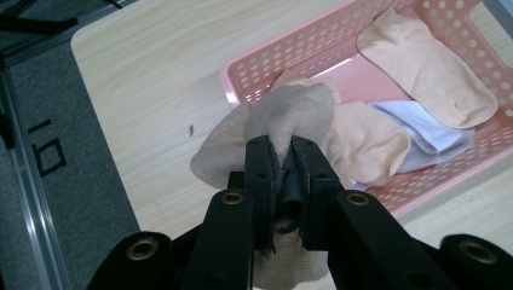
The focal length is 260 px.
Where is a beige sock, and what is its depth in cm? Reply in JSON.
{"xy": [398, 45], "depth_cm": 34.2}
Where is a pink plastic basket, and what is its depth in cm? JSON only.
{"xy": [313, 51], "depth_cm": 33.4}
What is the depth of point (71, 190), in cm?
99.9
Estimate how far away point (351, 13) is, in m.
0.300
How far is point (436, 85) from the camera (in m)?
0.329
